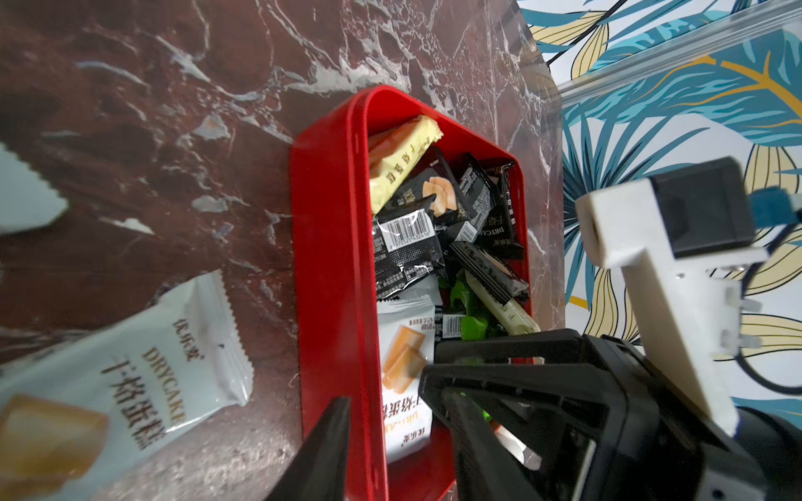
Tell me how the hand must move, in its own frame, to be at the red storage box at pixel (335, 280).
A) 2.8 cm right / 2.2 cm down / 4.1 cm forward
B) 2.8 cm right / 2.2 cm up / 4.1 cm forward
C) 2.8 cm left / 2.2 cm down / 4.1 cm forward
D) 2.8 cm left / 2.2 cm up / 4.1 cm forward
D) 2.8 cm left / 2.2 cm up / 4.1 cm forward

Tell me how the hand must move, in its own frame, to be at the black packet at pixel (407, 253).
0.4 cm right / 1.9 cm up / 7.0 cm forward

